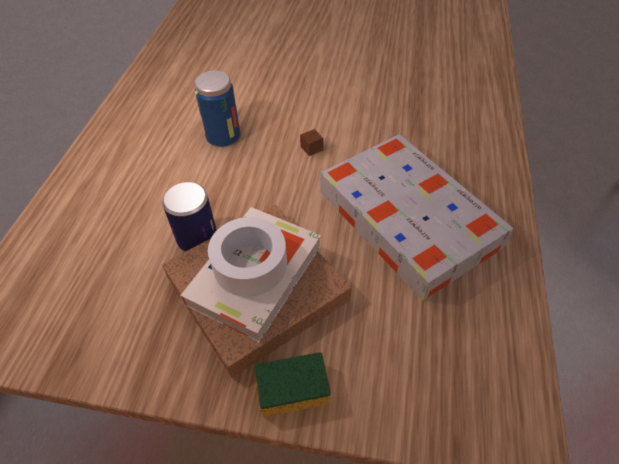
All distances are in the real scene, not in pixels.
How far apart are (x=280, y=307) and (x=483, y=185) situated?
1.593 ft

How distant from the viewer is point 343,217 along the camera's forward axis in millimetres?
903

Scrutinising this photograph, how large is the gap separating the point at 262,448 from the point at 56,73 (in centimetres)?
203.0

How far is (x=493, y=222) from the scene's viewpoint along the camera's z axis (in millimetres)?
820

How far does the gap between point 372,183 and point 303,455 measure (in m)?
0.770

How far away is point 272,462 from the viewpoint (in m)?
1.237

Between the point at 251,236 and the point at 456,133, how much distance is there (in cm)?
54.6

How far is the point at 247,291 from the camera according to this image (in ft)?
2.316

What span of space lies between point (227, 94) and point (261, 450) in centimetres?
89.3

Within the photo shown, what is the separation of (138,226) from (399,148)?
51.6 cm

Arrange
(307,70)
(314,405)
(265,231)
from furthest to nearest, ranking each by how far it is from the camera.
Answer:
(307,70) > (265,231) > (314,405)

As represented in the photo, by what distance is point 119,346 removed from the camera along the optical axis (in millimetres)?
748

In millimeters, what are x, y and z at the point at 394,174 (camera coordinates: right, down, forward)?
(158, -107, 895)

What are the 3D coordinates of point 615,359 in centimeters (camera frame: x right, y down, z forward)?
(88.4, 36.8, 139.8)

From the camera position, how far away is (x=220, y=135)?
3.281ft

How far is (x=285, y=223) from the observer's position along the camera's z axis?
0.804 metres

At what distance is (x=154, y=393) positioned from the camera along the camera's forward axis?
0.701m

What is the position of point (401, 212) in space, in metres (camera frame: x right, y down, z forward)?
(0.160, -0.034, 0.837)

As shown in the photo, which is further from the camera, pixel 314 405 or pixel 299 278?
pixel 299 278

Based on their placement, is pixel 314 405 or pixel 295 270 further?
pixel 295 270

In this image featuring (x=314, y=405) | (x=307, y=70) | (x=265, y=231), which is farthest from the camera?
(x=307, y=70)

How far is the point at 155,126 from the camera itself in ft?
3.528
